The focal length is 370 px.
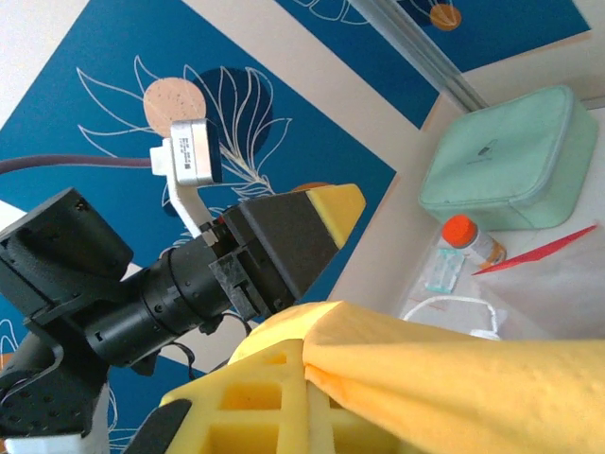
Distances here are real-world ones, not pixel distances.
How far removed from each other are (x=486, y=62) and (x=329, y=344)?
825 millimetres

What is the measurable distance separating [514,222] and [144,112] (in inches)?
25.13

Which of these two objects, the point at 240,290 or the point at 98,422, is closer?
the point at 240,290

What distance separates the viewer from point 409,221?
82.6 cm

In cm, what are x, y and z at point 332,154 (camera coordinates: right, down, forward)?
(6.2, -14.3, 73.4)

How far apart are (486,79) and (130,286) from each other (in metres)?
0.803

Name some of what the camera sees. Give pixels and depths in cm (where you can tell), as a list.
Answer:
- yellow napkin (473,378)
- orange-capped bottle (470,236): 59.2 cm

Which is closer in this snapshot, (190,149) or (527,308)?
(190,149)

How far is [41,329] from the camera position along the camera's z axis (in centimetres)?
23.5

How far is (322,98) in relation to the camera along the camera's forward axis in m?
0.714

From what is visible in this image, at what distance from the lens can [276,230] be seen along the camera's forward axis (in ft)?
0.632

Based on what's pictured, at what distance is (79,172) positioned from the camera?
1.880 ft

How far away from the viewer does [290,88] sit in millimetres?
687

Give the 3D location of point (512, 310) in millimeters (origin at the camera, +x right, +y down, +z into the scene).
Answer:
(215, 85, 374)

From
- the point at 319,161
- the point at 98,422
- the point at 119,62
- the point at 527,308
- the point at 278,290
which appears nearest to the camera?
the point at 278,290

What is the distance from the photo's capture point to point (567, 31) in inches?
23.11

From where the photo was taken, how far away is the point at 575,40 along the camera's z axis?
593 mm

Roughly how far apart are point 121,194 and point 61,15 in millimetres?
271
